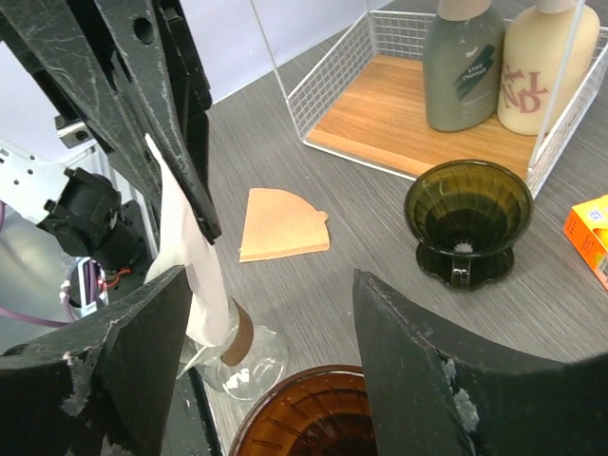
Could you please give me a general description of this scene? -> A grey tabletop holds two ribbed, cone-shaped drippers, a flat tan piece that looks like a paper filter, and a white wire basket with a wooden base and two bottles in it. On the left, another robot arm grips a piece of white material above a clear glass vessel. Dark gripper fingers reach in from the bottom of the view.
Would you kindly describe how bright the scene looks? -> Bright and evenly lit.
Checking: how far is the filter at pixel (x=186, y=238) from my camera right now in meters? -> 0.153
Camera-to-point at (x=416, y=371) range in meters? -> 0.082
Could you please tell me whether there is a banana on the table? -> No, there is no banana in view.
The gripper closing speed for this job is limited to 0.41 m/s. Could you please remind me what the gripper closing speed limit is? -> 0.41 m/s
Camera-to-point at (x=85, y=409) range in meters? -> 0.066
